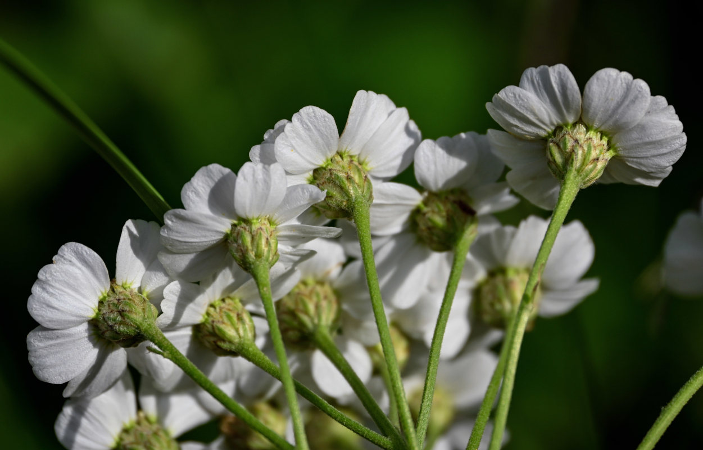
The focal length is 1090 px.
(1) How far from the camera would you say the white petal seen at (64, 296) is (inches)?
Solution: Depth: 3.1 inches.
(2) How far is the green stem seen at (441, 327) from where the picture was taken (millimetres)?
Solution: Looks like 81 millimetres.
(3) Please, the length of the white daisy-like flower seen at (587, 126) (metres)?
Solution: Around 0.015 metres, longest side.
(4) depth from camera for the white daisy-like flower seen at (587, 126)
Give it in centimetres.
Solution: Roughly 8.3 centimetres.
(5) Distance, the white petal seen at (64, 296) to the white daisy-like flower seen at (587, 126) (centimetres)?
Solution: That's roughly 4.1 centimetres.
